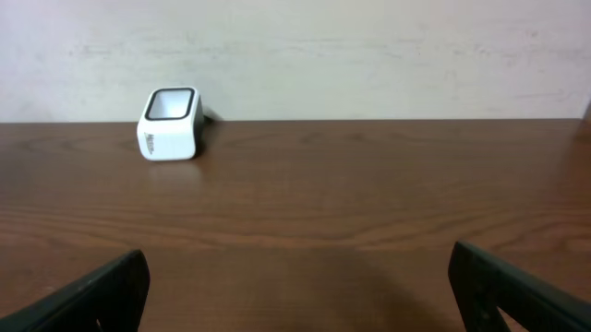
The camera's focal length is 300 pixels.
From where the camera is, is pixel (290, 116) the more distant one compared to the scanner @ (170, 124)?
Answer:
Yes.
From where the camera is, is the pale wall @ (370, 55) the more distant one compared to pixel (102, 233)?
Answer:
Yes.
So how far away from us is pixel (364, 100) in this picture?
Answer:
58.5 cm.
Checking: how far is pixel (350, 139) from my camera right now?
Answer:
53.0 cm.
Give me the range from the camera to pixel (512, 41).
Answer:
51.9 cm.
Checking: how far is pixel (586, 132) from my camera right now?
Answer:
52.7 cm.
